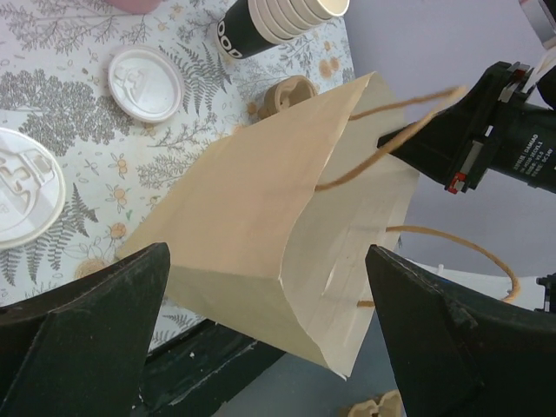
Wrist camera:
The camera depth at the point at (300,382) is 60.4 centimeters.
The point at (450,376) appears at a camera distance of 8.1 centimeters.
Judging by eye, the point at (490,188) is 69.8 centimeters from the camera.
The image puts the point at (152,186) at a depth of 43.2 centimeters.
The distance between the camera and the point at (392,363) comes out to 12.0 centimeters.
